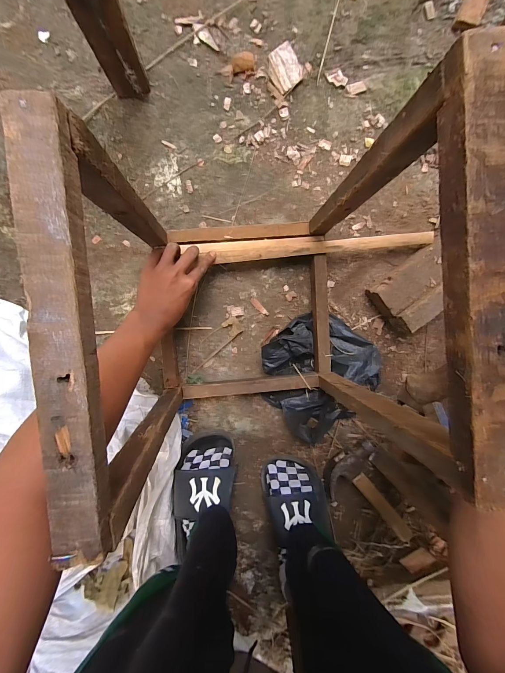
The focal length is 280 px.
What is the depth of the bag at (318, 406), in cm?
50.8
